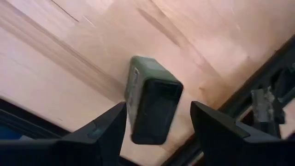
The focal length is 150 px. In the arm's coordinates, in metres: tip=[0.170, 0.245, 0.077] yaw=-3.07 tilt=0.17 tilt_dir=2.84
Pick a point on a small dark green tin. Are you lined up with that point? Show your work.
Small dark green tin: at (152, 98)
Spot straight below the gripper: (157, 99)
Error right in the picture: about -0.004 m
Error up in the picture: about 0.001 m
Picture right, in the arm's axes = (cos(yaw), sin(yaw)) = (cos(-3.07), sin(-3.07)) = (-0.997, -0.072)
Picture up, in the arm's axes = (-sin(yaw), cos(yaw)) = (0.072, -0.997)
Move = error right * picture right + error up * picture up = -0.004 * (-0.997, -0.072) + 0.001 * (0.072, -0.997) = (0.004, -0.001) m
Target = tip + move = (0.170, 0.245) + (0.004, -0.001) = (0.174, 0.244) m
Length of the move = sqrt(0.004^2 + (-0.001)^2) = 0.004 m
Lined up (within 0.02 m)? 0.004 < 0.02, so yes
